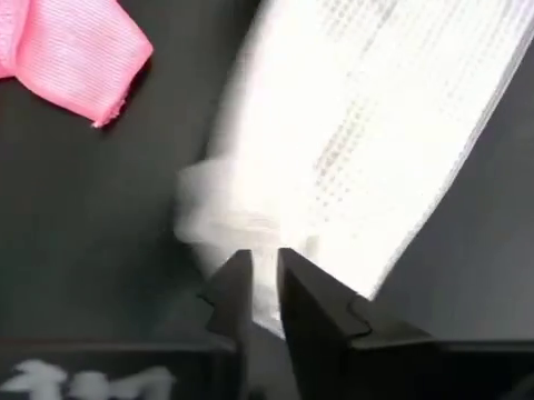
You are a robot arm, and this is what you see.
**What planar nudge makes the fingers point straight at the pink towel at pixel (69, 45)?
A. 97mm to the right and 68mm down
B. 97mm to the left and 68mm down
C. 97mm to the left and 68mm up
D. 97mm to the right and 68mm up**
C

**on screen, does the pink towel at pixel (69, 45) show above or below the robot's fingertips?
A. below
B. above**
B

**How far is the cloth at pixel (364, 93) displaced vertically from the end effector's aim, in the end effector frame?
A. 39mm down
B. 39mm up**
B

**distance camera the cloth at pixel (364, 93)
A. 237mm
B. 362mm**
A

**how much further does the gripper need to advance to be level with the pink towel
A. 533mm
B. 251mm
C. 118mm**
C

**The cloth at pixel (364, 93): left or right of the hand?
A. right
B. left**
A

